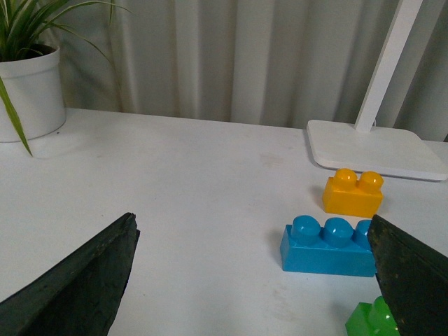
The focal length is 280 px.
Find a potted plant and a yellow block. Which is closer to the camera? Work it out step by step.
Potted plant: at (28, 84), depth ≈ 43.7 cm
Yellow block: at (353, 194), depth ≈ 35.2 cm
Comparison: 35.2 < 43.7
Closer: yellow block
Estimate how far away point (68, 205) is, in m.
0.365
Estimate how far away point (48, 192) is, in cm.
38.2
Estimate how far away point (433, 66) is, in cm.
55.9
